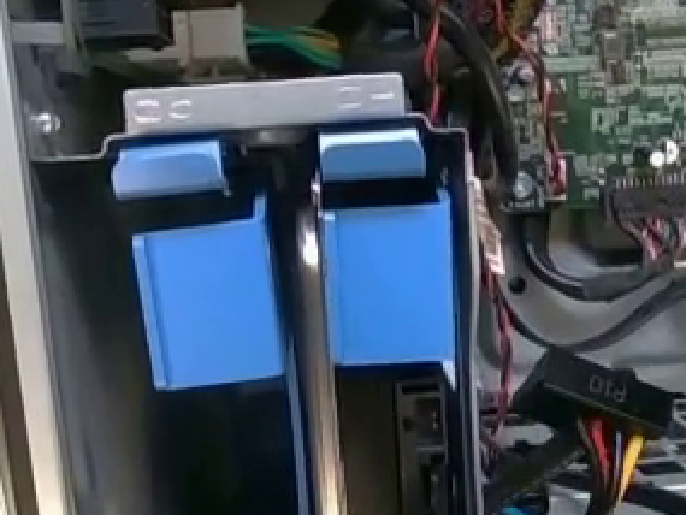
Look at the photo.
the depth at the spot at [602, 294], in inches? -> 11.4 in.
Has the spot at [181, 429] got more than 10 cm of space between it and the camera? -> Yes.
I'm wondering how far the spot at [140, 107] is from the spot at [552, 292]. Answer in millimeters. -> 185 mm.
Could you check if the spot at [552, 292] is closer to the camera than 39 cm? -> Yes.
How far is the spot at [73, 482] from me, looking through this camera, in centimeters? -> 15.1 cm.
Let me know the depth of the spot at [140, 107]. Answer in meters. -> 0.153 m.
